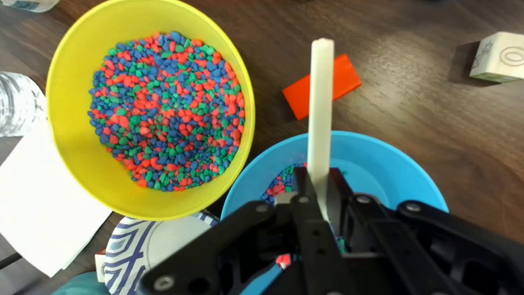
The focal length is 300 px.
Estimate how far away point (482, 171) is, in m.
0.267
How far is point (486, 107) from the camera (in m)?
0.259
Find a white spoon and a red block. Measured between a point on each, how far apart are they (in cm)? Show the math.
White spoon: at (321, 102), depth ≈ 15.1 cm
Red block: at (346, 80), depth ≈ 24.5 cm
Difference in the image plane ≈ 5.0 cm
Depth difference = 24.5 − 15.1 = 9.4 cm
Distance = √(difference in the image plane² + depth difference²) = √(5.0² + 9.4²) = 10.6 cm
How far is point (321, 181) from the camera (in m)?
0.160
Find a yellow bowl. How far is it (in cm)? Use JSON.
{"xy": [67, 94], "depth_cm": 25.7}
